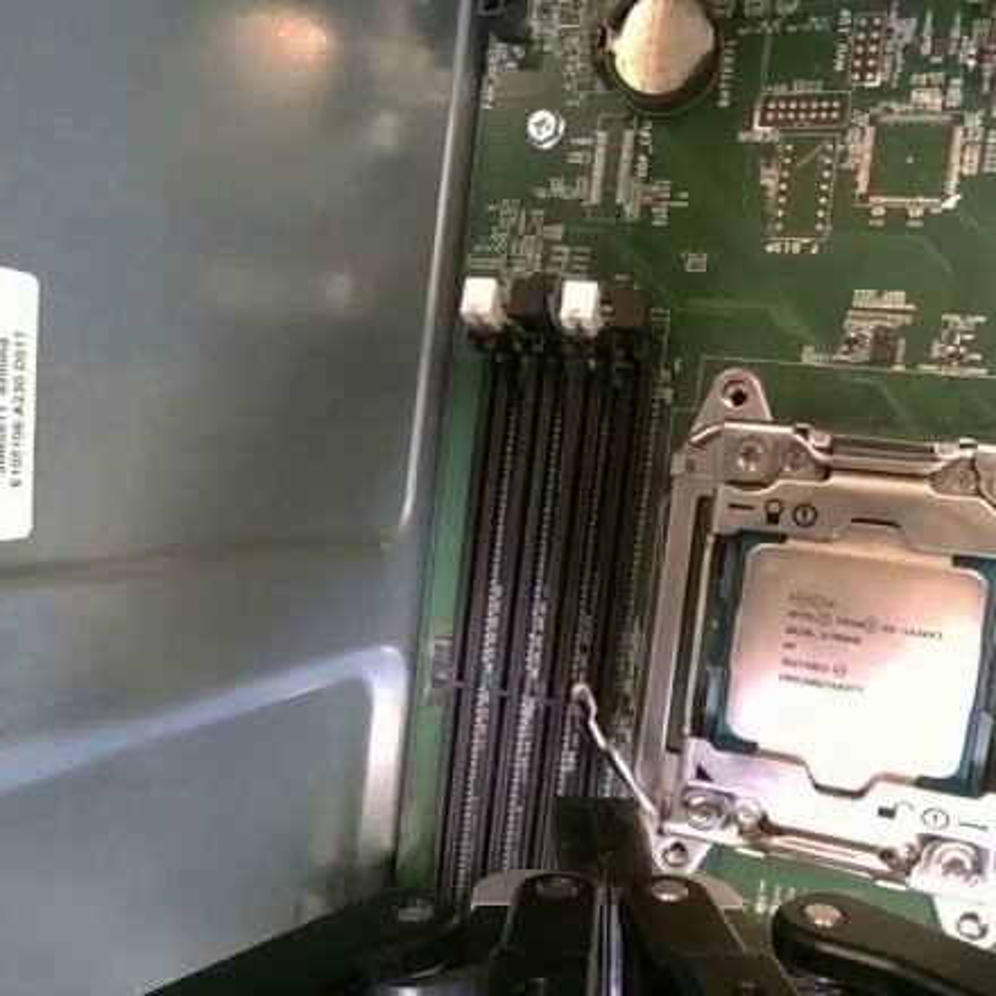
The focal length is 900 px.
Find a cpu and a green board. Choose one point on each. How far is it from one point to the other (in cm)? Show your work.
Cpu: pixel (854, 671), depth ~ 16.3 cm
Green board: pixel (752, 272), depth ~ 17.3 cm
Gap across the image ~ 7.8 cm
Depth gap = 17.3 - 16.3 = 1.0 cm
Total distance = sqrt(gap across the image**2 + depth gap**2) = sqrt(7.8**2 + 1.0**2) = 7.9 cm
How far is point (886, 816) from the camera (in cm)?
16.3
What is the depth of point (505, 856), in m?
0.195
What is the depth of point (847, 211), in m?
0.167
